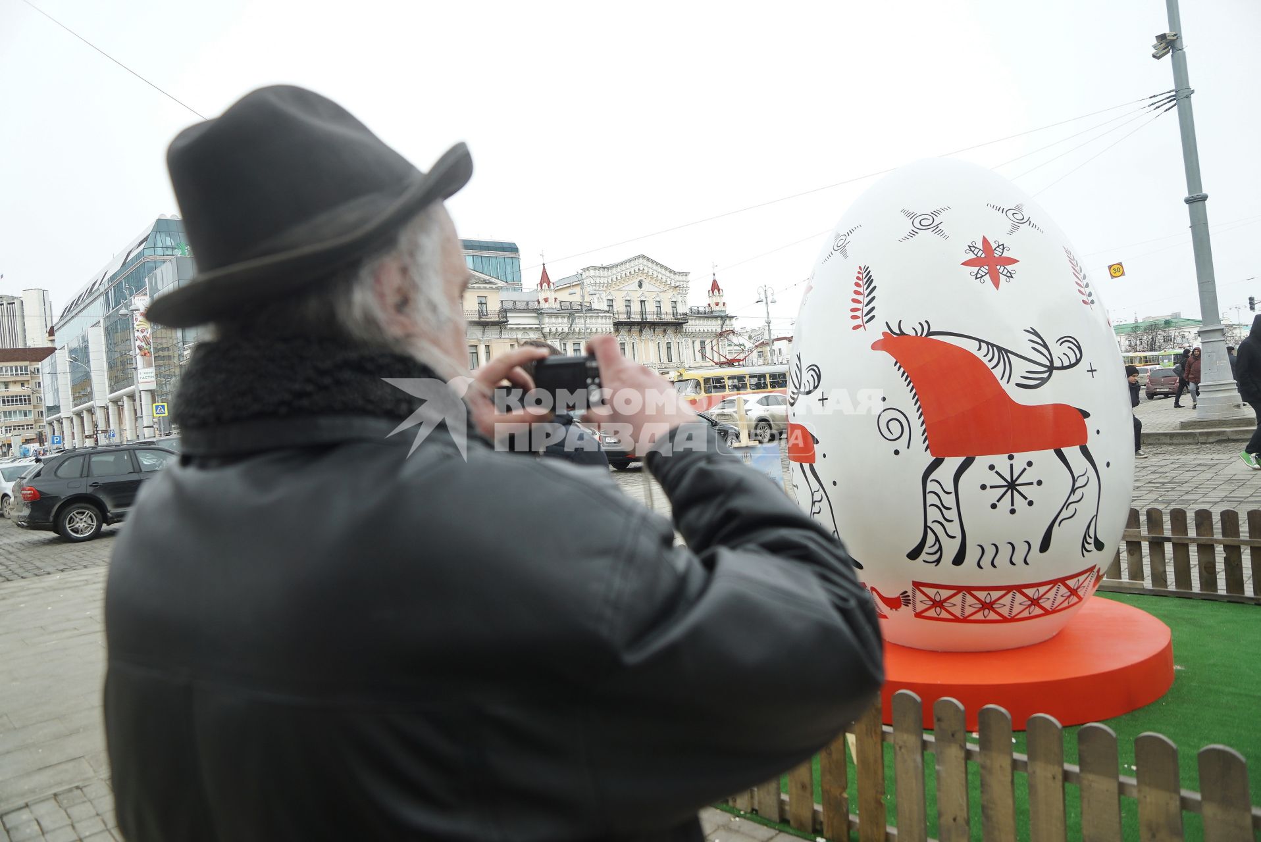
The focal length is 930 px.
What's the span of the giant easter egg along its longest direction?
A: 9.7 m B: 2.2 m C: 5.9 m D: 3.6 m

B

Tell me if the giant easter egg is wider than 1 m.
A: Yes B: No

A

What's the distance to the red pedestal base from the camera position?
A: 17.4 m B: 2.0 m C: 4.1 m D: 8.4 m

C

